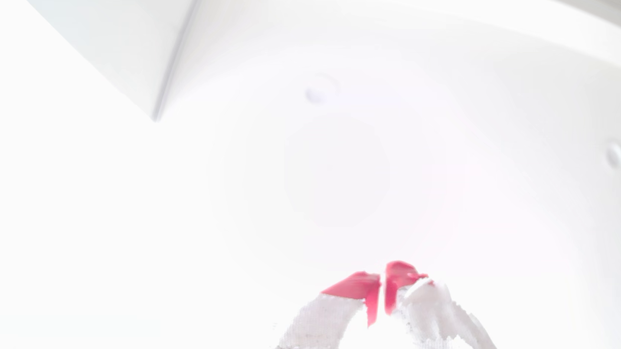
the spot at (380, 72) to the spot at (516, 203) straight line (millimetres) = 219
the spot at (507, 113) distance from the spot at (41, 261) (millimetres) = 614
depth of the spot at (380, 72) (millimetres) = 521
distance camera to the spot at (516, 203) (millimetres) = 478
